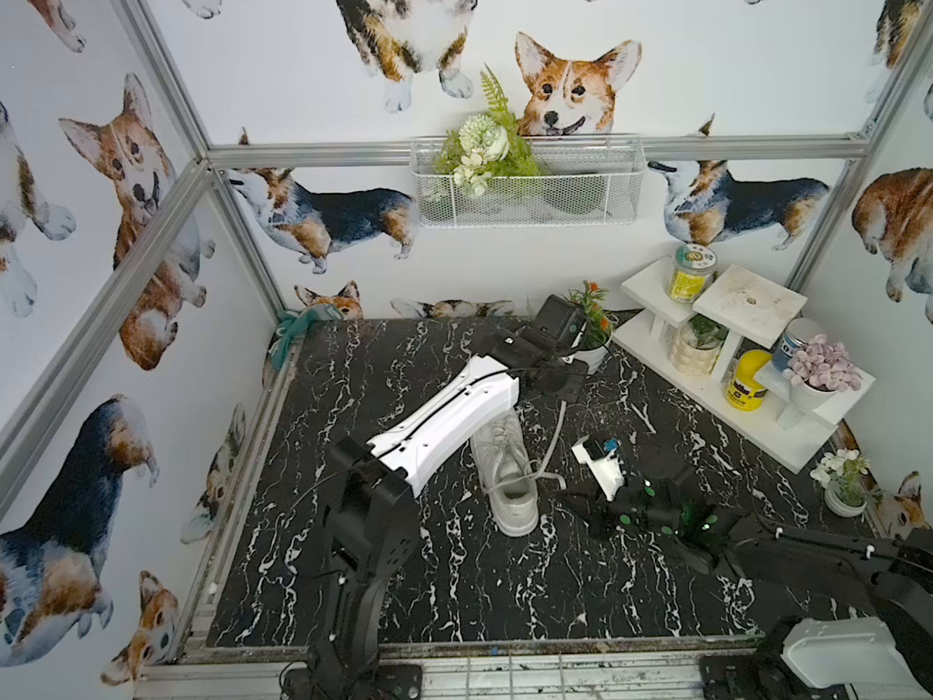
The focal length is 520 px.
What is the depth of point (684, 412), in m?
1.070
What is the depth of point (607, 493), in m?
0.741
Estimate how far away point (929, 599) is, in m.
0.442
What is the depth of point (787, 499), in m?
0.948
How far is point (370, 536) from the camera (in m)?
0.505
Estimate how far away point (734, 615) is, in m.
0.823
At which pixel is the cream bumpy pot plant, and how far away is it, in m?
(694, 350), 1.055 m
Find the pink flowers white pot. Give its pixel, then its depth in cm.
(823, 367), 80.4 cm
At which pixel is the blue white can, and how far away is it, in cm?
(796, 334), 87.0 cm
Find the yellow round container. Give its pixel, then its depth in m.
(742, 393), 1.009 m
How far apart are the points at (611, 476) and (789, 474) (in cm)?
43.8
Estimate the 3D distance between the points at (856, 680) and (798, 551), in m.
0.166
